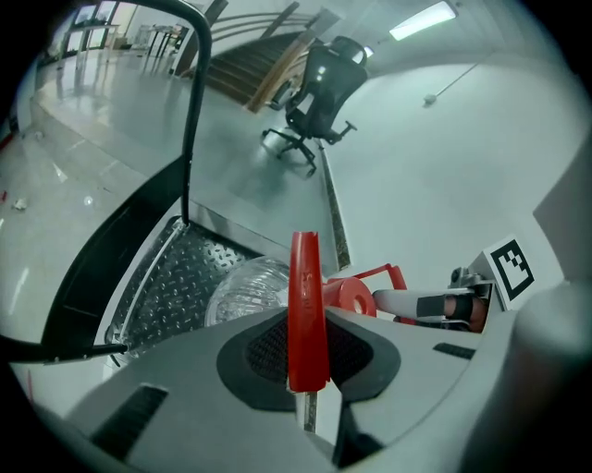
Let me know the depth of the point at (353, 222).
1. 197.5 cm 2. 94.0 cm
2. 94.0 cm

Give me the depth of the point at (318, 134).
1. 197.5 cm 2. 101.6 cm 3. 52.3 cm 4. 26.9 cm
2. 101.6 cm

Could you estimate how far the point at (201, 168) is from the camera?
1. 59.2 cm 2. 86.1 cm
1. 59.2 cm

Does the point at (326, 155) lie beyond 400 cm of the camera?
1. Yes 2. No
2. No

